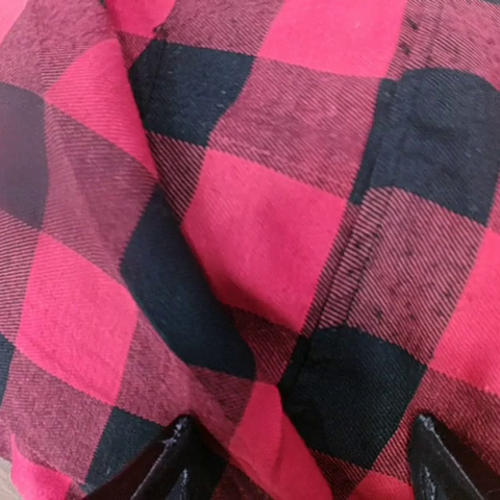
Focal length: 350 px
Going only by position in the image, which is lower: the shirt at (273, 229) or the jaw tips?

The jaw tips.

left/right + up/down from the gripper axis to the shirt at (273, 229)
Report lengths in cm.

Left by 0.8cm, then up by 5.4cm.

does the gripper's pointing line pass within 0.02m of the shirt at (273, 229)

No.

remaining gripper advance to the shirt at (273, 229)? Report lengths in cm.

~2.4cm.

